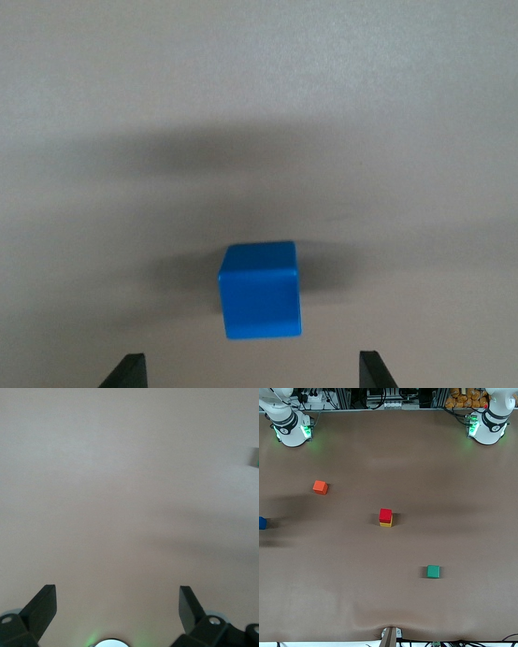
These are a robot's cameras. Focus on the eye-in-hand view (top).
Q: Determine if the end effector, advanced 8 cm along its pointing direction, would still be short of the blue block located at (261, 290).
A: no
